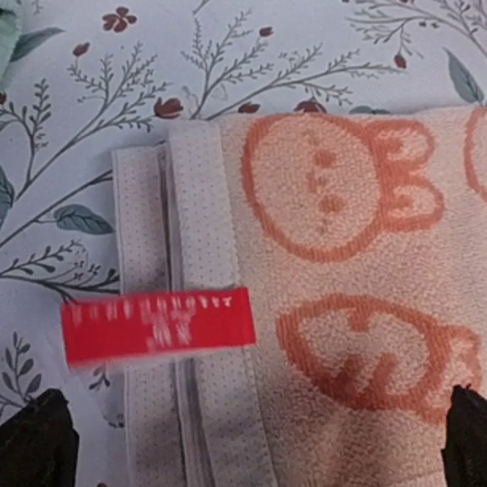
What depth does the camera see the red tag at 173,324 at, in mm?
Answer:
100 millimetres
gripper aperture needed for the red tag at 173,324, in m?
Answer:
0.014 metres
